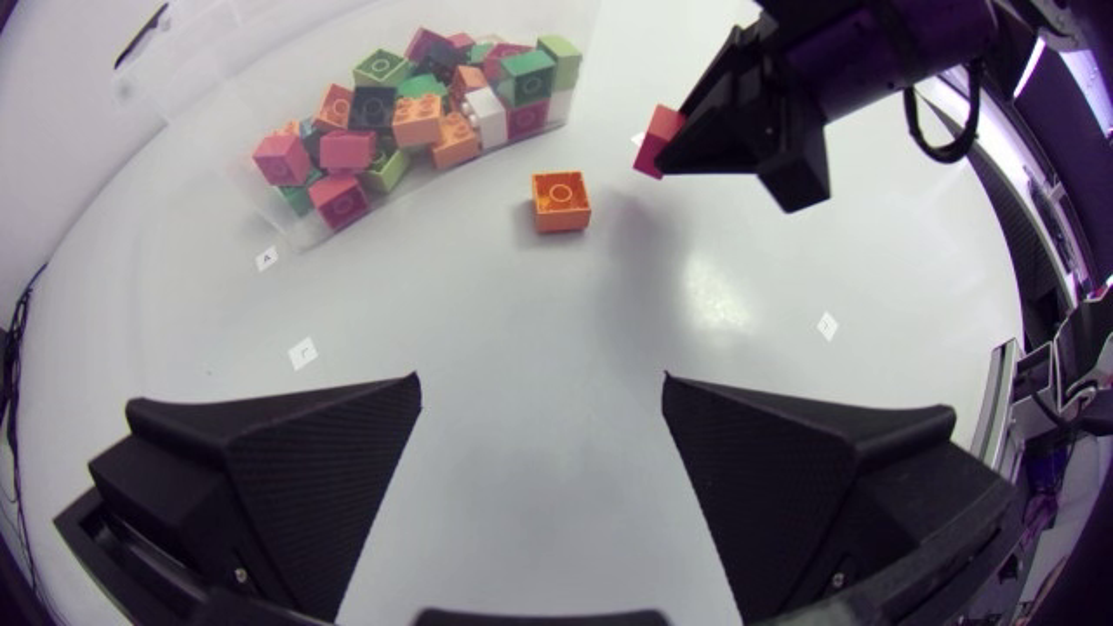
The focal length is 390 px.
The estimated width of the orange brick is 1.3in.
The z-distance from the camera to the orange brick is 9.4in.
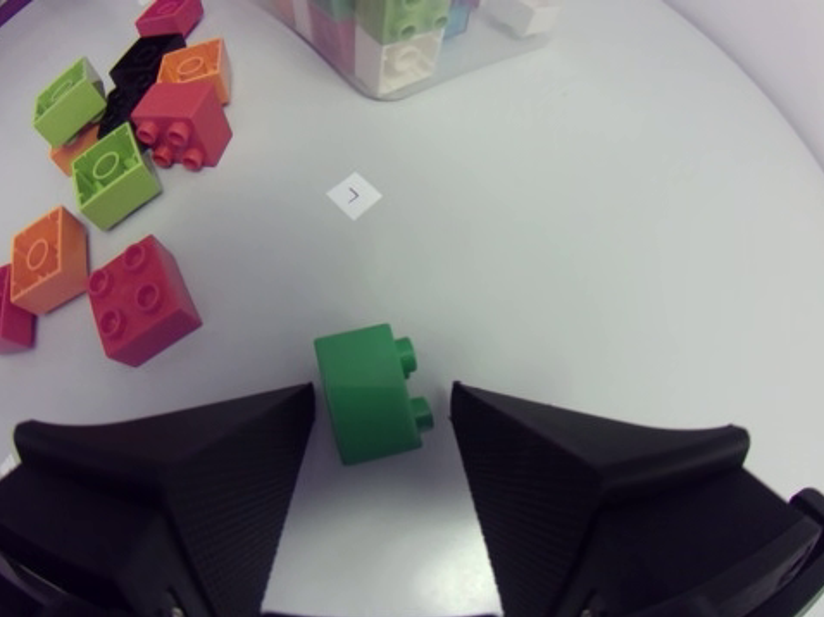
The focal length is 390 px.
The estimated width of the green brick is 0.8in.
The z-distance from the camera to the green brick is 3.5in.
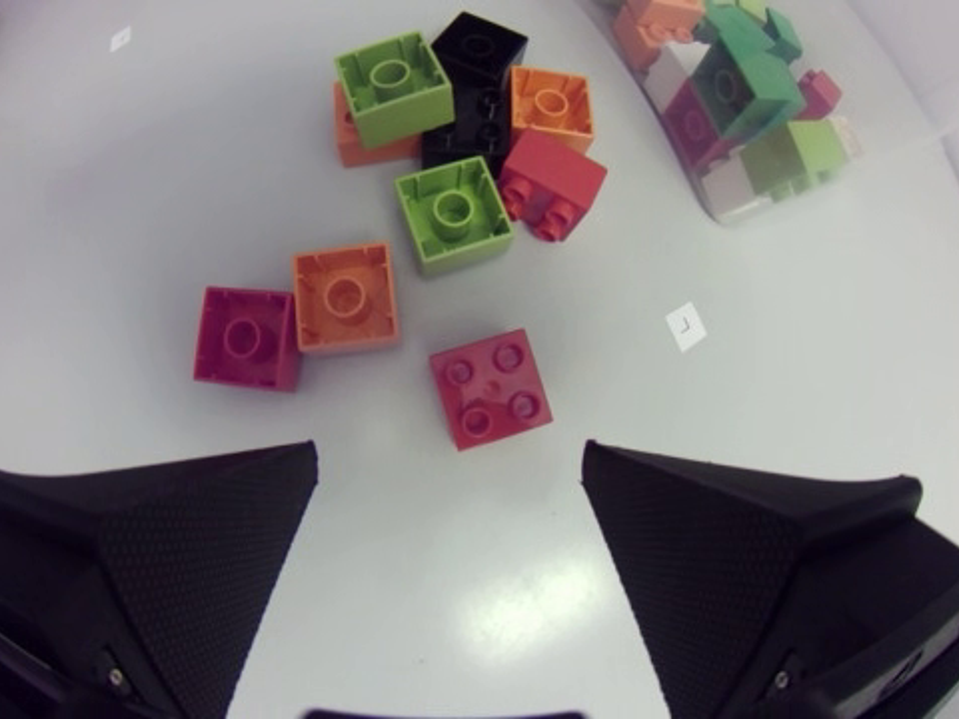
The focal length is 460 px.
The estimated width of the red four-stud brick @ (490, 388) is 1.3in.
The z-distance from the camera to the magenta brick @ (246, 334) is 5.5in.
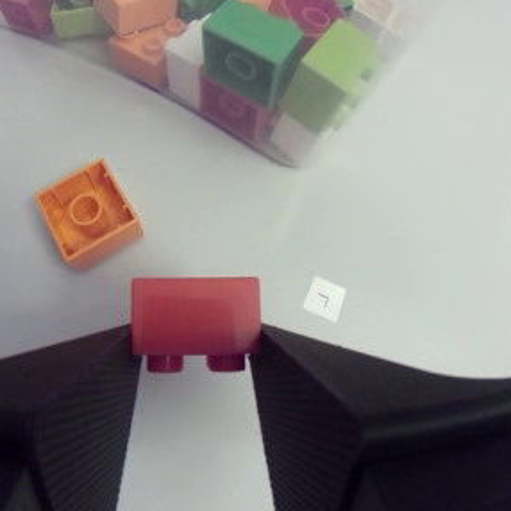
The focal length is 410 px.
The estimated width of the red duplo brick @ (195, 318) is 0.7in.
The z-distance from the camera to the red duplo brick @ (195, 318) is 3.7in.
